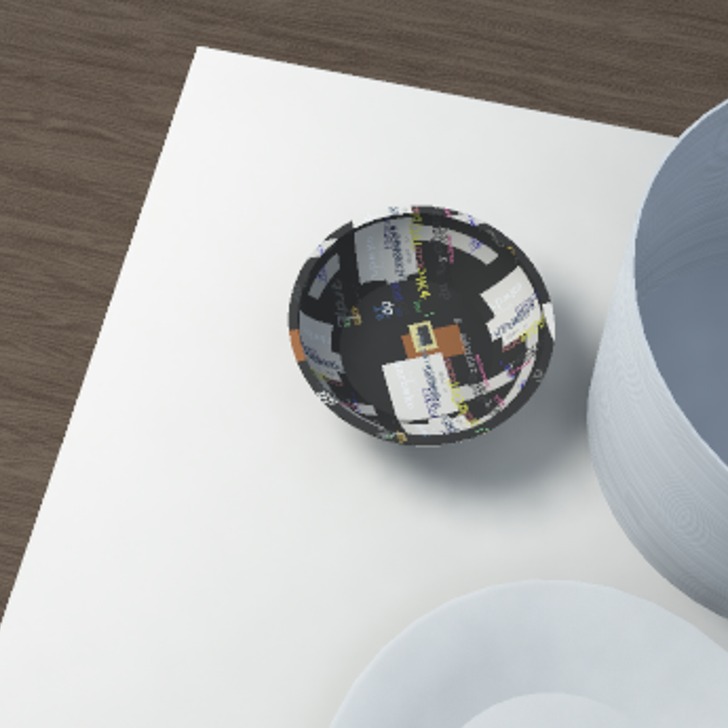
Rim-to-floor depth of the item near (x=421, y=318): 3.2 cm
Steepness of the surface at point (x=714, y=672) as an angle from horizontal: 24 degrees
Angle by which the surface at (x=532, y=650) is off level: 23 degrees
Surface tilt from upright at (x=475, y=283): 42 degrees
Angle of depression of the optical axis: 65 degrees
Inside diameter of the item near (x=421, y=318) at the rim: 11.9 cm
